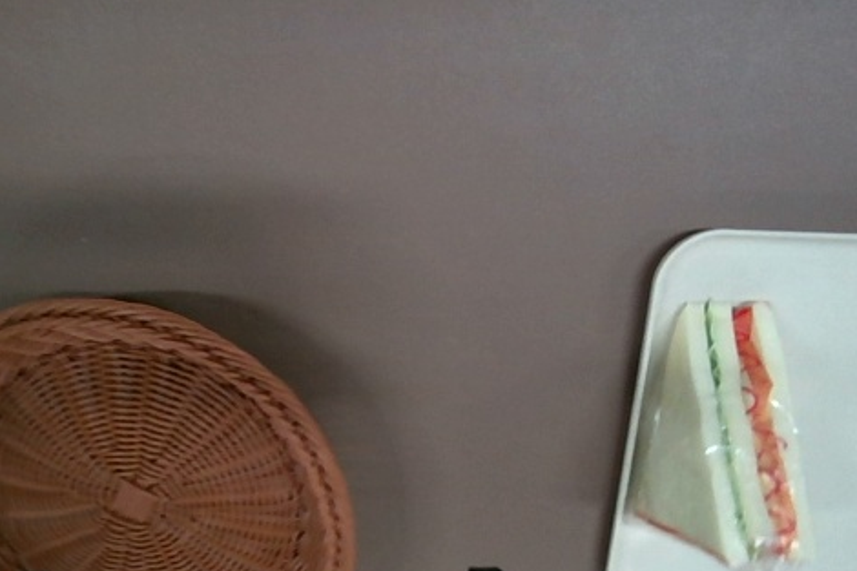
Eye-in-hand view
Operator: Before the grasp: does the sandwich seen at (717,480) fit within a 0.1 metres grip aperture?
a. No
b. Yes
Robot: b
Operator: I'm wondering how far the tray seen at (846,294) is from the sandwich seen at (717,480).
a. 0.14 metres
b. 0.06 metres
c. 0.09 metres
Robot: a
